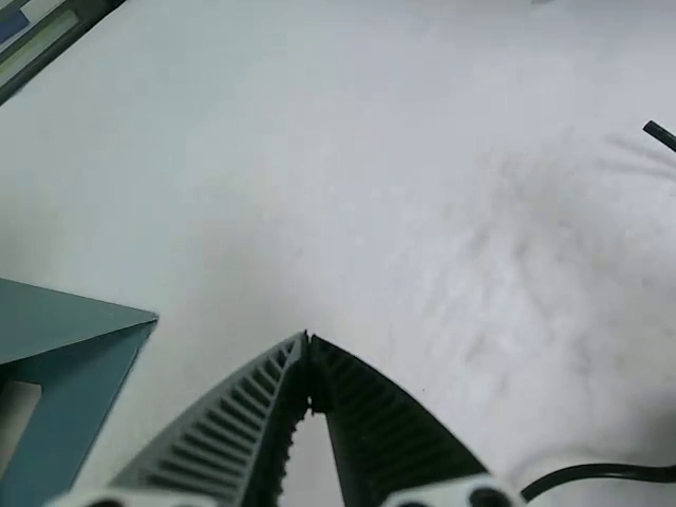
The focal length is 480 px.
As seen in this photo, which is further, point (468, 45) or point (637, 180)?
point (468, 45)

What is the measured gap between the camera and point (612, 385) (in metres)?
0.185

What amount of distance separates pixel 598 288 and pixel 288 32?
0.276m

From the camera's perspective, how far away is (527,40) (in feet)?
0.970

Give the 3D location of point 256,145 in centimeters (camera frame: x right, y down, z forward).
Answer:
(-5.2, -6.8, 29.7)

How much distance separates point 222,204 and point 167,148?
71 millimetres

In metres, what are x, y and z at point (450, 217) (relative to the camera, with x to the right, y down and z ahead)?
(0.056, -0.019, 0.240)

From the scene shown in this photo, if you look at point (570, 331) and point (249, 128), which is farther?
point (249, 128)

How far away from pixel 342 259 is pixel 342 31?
190 mm

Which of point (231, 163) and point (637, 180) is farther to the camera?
point (231, 163)

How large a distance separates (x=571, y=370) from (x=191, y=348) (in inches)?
6.67

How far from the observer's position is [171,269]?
0.260m

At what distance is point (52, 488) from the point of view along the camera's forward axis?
0.217 m

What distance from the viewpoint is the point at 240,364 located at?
222 mm

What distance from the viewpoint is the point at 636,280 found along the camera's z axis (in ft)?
0.668

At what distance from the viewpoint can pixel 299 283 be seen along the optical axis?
23.8cm

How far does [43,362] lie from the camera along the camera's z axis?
254mm

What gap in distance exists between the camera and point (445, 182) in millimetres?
251

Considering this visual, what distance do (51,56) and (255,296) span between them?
1.110 feet

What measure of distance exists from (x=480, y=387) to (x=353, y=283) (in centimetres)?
7.4

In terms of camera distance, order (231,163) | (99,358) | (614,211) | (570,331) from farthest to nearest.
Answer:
(231,163), (99,358), (614,211), (570,331)

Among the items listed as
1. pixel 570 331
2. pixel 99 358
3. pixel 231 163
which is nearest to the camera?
pixel 570 331

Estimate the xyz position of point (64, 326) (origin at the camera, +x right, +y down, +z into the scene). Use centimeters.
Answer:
(-13.6, 3.6, 23.7)
